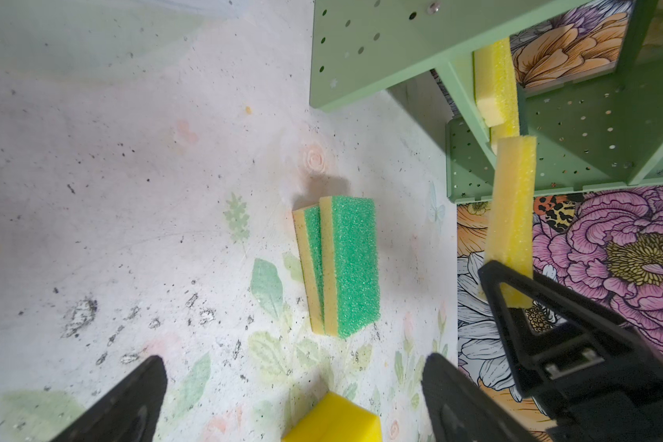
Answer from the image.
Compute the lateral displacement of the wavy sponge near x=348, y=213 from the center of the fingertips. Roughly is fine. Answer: I'd say 5 cm to the right.
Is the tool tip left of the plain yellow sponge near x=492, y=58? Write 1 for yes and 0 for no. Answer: 1
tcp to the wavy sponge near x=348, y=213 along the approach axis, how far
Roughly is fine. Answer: The wavy sponge near x=348, y=213: 16 cm.
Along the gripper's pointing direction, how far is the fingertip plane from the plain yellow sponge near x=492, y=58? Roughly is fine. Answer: 22 cm in the pointing direction.
